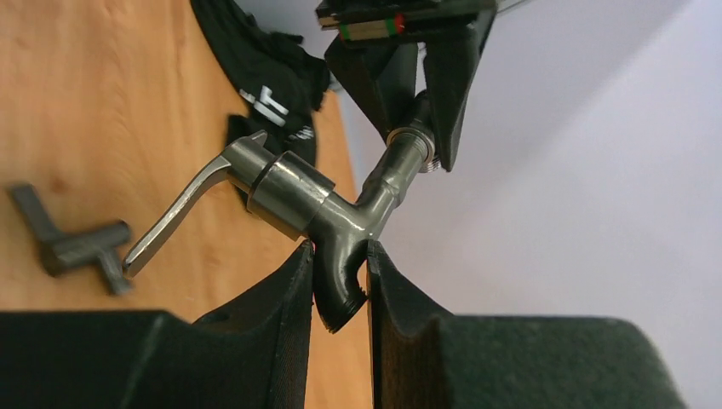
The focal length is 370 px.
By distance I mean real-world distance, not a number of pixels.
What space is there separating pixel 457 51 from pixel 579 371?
139 millimetres

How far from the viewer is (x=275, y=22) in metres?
0.689

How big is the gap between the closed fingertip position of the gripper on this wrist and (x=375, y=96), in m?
0.083

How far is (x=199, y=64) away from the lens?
0.509m

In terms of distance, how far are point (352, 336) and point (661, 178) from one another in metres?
0.588

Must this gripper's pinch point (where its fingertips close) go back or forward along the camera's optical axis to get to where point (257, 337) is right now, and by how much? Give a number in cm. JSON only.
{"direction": "back", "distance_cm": 8.8}

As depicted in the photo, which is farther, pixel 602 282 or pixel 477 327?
pixel 602 282

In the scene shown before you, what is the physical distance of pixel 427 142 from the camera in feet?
0.608

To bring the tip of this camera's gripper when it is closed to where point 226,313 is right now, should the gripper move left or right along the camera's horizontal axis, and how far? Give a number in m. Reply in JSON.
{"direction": "left", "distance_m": 0.022}

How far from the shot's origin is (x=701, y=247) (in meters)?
0.571

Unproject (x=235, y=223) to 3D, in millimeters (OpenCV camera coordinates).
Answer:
(-161, 28, 483)

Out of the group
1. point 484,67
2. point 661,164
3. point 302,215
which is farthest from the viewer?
point 484,67

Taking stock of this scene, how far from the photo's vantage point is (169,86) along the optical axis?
45.1 cm

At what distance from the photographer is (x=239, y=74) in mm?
561

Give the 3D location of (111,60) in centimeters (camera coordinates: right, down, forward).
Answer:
(-26.6, -15.4, 39.1)

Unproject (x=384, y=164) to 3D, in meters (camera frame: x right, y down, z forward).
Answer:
(0.013, -0.018, 0.176)

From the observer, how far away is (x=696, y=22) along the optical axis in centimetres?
60.6

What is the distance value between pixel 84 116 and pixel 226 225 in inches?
7.49

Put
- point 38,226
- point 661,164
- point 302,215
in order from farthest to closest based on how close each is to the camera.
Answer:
point 661,164, point 38,226, point 302,215

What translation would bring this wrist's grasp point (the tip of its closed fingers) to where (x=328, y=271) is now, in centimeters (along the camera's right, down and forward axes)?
(-0.5, 0.7, -1.0)

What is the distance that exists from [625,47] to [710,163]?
0.241 metres

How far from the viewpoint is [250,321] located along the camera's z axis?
0.071 metres

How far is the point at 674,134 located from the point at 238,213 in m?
0.708

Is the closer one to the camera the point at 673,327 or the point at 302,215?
the point at 302,215

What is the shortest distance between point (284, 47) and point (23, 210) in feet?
1.511

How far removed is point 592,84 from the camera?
66.6cm

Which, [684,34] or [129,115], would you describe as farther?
[684,34]
